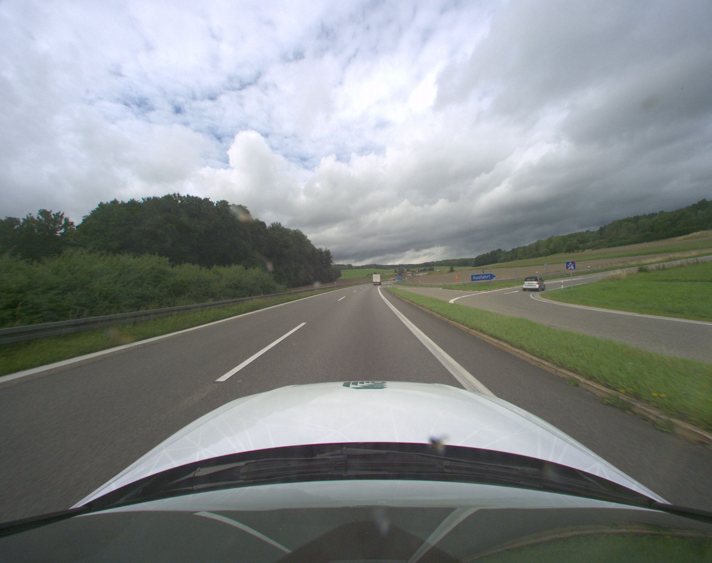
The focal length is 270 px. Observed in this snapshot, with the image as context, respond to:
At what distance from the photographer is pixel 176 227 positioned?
2616 inches

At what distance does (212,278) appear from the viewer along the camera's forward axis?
1669cm

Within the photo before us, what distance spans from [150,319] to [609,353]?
38.4 feet

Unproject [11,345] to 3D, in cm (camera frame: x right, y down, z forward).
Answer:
(-720, 132, 548)

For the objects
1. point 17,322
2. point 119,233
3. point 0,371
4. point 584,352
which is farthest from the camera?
point 119,233

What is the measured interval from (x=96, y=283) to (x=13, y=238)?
7855 cm

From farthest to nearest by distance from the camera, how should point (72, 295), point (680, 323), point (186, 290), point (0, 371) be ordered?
point (186, 290) → point (680, 323) → point (72, 295) → point (0, 371)

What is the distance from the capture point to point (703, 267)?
88.5ft

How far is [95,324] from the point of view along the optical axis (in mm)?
7000

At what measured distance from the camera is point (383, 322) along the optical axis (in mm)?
10016

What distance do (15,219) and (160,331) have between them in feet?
276

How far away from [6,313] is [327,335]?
7.12m

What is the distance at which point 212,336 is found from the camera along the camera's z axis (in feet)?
25.6

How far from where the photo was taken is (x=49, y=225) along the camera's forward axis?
212ft

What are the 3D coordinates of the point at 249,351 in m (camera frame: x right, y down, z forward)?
(-2.48, 1.58, 5.93)

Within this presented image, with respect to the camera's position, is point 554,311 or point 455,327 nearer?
point 455,327

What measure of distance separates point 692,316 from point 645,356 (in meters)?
8.78

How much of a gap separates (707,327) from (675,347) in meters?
3.78

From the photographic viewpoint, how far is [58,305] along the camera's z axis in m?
7.08

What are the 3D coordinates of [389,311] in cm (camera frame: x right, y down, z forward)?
(149, 159, 1382)

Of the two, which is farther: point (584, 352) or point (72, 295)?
point (72, 295)

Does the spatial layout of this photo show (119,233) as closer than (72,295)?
No

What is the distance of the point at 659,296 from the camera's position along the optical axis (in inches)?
572
